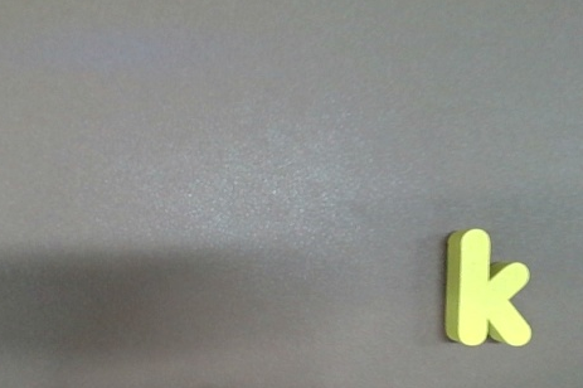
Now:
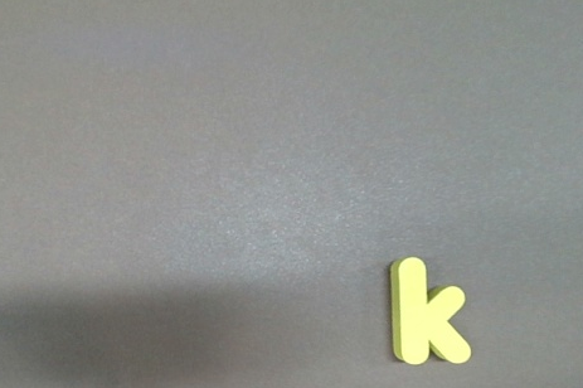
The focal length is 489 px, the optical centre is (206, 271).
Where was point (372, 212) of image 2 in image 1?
[431, 177]
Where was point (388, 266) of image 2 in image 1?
[445, 238]
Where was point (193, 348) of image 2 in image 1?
[229, 320]
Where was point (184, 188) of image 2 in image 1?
[226, 139]
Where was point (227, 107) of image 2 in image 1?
[278, 49]
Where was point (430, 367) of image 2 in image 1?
[484, 348]
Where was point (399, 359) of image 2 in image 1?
[452, 339]
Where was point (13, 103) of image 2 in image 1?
[31, 30]
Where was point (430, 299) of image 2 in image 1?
[492, 275]
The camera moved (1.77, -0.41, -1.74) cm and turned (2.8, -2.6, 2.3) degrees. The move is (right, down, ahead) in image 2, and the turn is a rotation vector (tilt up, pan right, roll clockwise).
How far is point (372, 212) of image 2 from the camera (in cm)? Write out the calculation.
Same point in image 1: (431, 177)
Lens distortion: small
Corrected for the turn = (431, 177) rotated by (-2.8, 2.6, -2.3) degrees = (453, 190)
Disparity in x = 453 - 372 = 81 px
Pixels from centre = 453 - 206 = 247 px
Depth = (focal length * move right - pixels from centre * move ahead) / disparity = (489 * 1.77 - 247 * (-1.74)) / 81 = (865.53 - (-429.78)) / 81 = 1295.31 / 81 = 16.0 cm
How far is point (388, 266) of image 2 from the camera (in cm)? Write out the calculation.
Same point in image 1: (445, 238)
Lens distortion: small
Corrected for the turn = (445, 238) rotated by (-2.8, 2.6, -2.3) degrees = (471, 251)
Disparity in x = 471 - 388 = 83 px
Pixels from centre = 471 - 206 = 265 px
Depth = (focal length * move right - pixels from centre * move ahead) / disparity = (489 * 1.77 - 265 * (-1.74)) / 83 = (865.53 - (-461.1)) / 83 = 1326.63 / 83 = 16.0 cm
